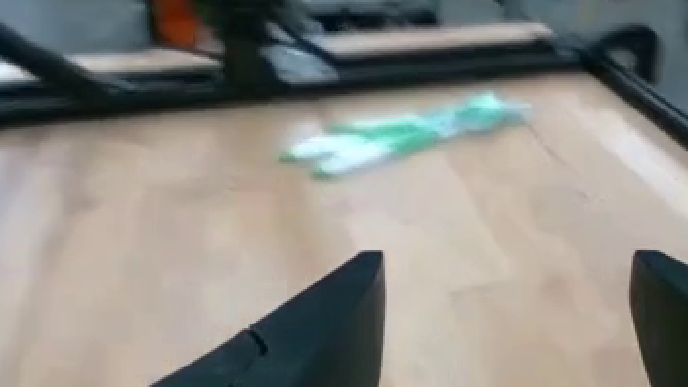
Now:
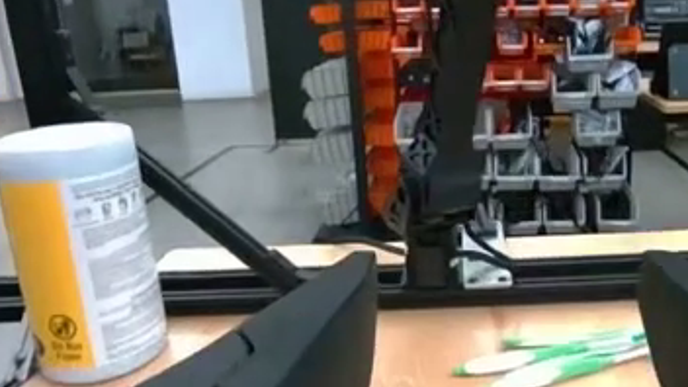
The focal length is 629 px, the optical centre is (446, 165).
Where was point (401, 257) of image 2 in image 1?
[214, 60]
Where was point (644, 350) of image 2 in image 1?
[468, 124]
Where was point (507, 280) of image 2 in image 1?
[329, 73]
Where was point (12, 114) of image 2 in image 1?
out of view
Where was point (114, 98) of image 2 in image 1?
out of view
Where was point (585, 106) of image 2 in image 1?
out of view
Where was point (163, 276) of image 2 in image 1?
out of view
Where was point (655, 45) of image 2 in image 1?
out of view
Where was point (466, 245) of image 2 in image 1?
[281, 39]
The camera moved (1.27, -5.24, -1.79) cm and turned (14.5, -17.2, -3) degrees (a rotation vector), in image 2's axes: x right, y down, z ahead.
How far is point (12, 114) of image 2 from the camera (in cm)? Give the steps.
In image 1: out of view, so can't triangulate
Depth by eye: about 517.5 cm
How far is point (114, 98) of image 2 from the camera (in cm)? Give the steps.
In image 1: out of view, so can't triangulate
Depth by eye: about 549.6 cm
